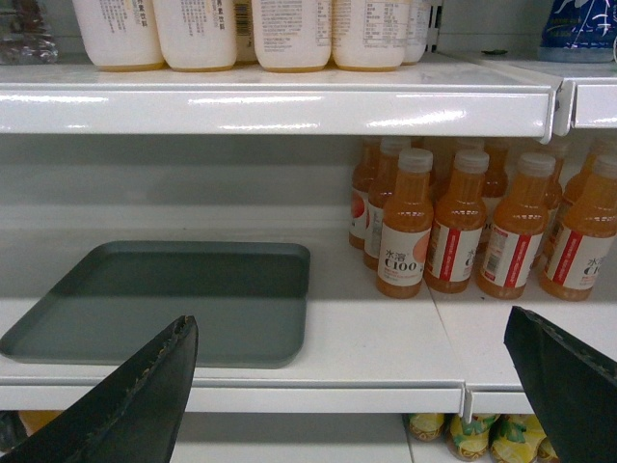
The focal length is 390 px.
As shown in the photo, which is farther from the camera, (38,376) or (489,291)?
(489,291)

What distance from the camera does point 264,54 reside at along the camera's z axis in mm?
304

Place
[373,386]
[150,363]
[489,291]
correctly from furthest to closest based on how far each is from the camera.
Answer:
[489,291], [373,386], [150,363]

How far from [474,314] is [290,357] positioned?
24.5 cm

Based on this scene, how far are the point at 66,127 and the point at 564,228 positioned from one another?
542 millimetres

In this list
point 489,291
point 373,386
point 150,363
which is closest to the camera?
point 150,363

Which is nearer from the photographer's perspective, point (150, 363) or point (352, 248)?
point (150, 363)

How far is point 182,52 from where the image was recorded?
1.018 ft

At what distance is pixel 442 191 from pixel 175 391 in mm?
479

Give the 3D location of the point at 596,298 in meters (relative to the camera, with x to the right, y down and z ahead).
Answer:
(0.385, 0.082, 0.523)

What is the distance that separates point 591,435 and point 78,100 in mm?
297

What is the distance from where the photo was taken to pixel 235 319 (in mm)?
481

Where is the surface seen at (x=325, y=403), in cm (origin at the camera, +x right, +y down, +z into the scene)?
(1.2, 17.5, 40.8)

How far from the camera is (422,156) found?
448mm

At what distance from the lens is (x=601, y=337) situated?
0.458 metres

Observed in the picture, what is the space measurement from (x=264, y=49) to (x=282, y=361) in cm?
30.4

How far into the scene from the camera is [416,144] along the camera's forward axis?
0.512 m

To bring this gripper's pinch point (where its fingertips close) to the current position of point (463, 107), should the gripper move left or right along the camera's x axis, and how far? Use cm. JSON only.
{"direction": "right", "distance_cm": 8.9}

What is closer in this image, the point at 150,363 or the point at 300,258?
the point at 150,363

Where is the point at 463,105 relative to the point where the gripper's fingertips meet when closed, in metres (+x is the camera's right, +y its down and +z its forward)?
(0.089, -0.111, 0.153)

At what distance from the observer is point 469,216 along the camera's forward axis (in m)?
0.476

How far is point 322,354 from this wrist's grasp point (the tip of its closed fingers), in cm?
35.1

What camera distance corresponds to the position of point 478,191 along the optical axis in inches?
18.65

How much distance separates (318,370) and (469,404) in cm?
16.3

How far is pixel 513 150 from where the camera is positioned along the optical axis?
0.518 metres

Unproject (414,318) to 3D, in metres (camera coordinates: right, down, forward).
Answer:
(0.127, 0.102, 0.490)

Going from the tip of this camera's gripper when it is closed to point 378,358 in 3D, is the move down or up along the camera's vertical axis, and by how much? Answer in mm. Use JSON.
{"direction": "down", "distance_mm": 111}
